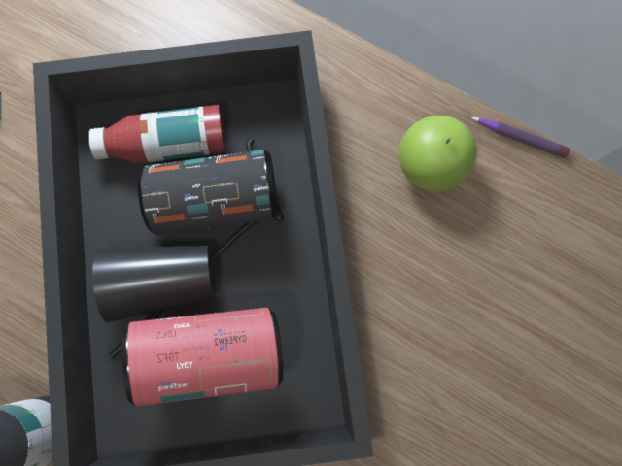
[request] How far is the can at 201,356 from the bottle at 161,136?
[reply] 222 millimeters
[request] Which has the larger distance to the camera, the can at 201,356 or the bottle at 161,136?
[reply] the bottle
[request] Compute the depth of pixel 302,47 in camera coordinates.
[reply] 543 millimeters
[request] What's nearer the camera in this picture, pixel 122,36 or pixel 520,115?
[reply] pixel 122,36
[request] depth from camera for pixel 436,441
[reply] 557 millimeters
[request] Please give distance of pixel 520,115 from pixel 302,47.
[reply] 878 millimeters
